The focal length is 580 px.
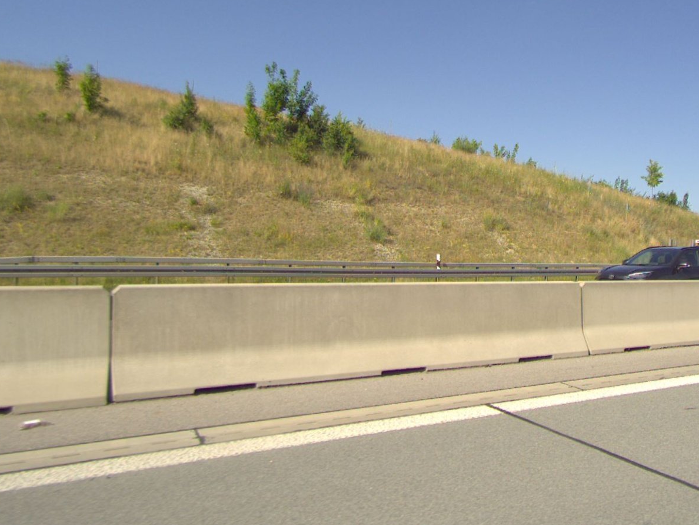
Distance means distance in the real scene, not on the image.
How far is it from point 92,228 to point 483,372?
20408mm

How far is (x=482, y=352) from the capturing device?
23.6 ft

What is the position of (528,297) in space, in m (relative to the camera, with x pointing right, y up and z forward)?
(2.45, -0.47, 7.72)

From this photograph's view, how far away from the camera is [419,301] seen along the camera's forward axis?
23.0 ft

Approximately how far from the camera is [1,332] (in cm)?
538

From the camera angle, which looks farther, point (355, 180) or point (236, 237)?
point (355, 180)

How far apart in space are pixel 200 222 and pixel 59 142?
8.32 m

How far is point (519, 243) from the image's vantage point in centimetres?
3147

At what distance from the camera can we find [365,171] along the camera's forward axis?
114 feet

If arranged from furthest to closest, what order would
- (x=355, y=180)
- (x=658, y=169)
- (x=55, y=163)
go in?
1. (x=658, y=169)
2. (x=355, y=180)
3. (x=55, y=163)

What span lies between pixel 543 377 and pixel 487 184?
3314 cm

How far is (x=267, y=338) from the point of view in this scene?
625 centimetres

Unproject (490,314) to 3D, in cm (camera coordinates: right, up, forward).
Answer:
(184, -66, 739)

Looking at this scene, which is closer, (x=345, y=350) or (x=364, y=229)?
(x=345, y=350)

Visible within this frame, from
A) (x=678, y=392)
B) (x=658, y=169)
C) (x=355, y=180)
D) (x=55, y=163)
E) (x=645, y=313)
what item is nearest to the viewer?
(x=678, y=392)

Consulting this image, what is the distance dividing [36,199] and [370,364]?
21843mm

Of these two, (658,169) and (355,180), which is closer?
(355,180)

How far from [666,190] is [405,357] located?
68.7 meters

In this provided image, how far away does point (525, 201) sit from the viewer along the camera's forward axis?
36.8 metres

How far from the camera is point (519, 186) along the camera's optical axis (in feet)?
129

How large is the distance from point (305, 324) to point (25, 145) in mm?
25662

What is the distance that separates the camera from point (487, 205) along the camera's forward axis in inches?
1310

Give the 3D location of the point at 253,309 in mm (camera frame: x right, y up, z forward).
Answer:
(-974, -461, 6219)
